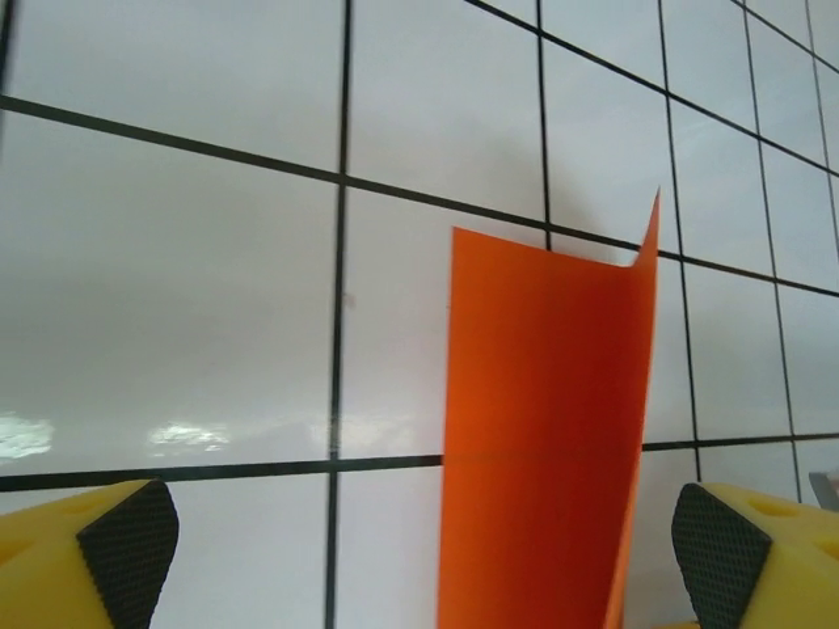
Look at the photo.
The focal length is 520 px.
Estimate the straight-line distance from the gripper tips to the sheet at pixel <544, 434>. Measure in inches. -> 5.3 inches
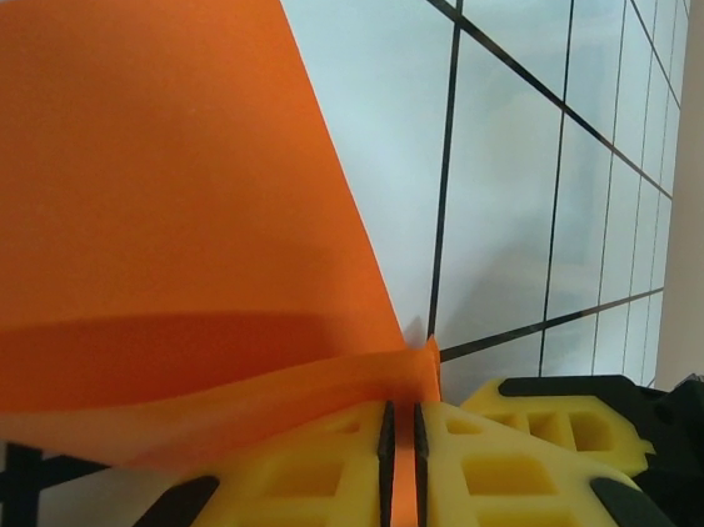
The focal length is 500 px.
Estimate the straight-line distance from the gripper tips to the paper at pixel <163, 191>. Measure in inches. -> 2.3 inches
